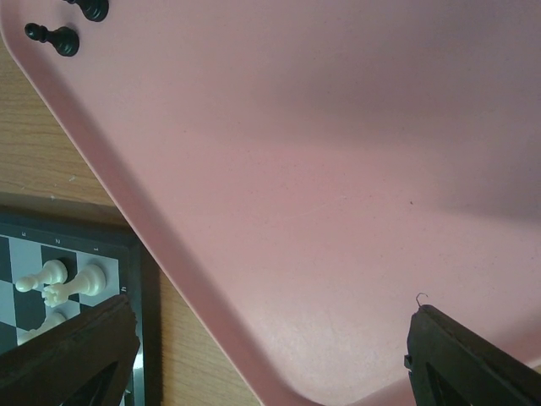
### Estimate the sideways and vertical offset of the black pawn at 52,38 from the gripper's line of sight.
Slide 12.3 cm to the left and 7.5 cm up.

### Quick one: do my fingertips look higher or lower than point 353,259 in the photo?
In the photo, the fingertips appear lower than point 353,259.

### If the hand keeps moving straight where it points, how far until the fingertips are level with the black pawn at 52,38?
12.7 cm more.

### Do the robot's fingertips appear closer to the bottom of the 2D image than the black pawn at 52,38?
Yes.

